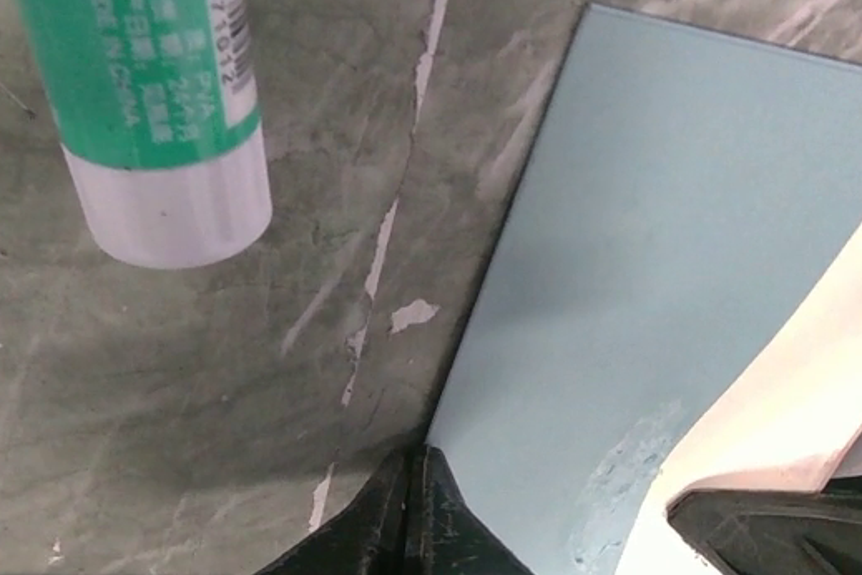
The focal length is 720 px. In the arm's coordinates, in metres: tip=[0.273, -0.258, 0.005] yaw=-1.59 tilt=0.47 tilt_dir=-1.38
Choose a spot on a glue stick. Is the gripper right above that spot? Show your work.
Glue stick: at (137, 32)
Where the gripper would land: (409, 453)
Gap right in the image ≈ -0.031 m
Gap up in the image ≈ 0.097 m
Image right, in the arm's axes = (cos(yaw), sin(yaw)) = (cos(-1.59), sin(-1.59)) = (-0.019, -1.000)
Image up, in the arm's axes = (-sin(yaw), cos(yaw)) = (1.000, -0.019)
Move = gap right * image right + gap up * image up = -0.031 * (-0.019, -1.000) + 0.097 * (1.000, -0.019) = (0.098, 0.029) m
Goal = tip + move = (0.273, -0.258) + (0.098, 0.029) = (0.371, -0.229) m
Length of the move = sqrt(0.098^2 + 0.029^2) = 0.102 m
Lined up (within 0.02 m)? 0.102 >= 0.02, so no
